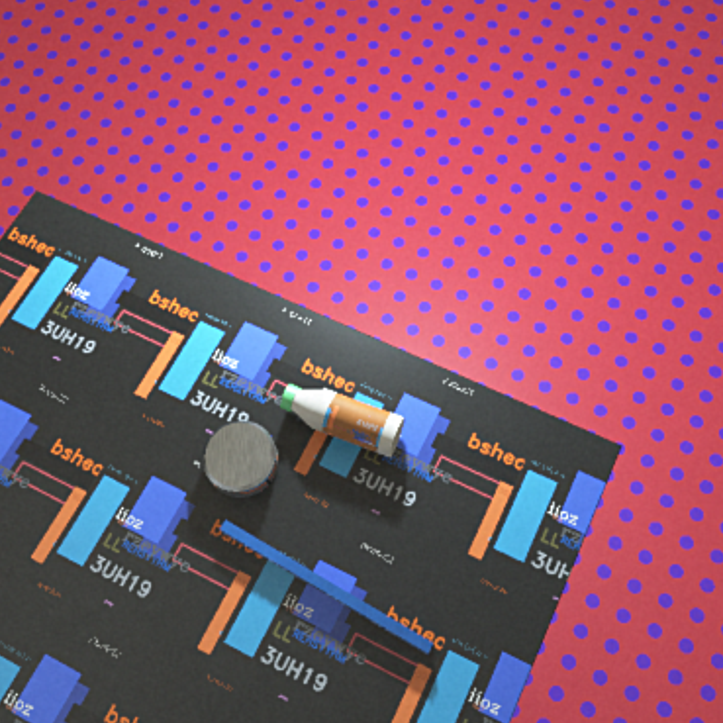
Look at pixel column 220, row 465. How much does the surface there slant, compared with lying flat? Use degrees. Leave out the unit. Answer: 1
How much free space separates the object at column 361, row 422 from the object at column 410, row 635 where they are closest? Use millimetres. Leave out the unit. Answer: 141
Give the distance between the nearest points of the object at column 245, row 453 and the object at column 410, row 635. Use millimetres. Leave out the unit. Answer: 31
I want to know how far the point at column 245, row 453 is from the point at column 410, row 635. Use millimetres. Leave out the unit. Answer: 273
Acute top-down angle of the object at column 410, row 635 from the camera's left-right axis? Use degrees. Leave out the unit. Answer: 30
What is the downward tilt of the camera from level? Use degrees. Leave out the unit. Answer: 67
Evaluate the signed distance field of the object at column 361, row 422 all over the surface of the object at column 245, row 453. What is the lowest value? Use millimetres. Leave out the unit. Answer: 33
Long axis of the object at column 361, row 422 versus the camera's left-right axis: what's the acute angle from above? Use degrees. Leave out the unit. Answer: 22
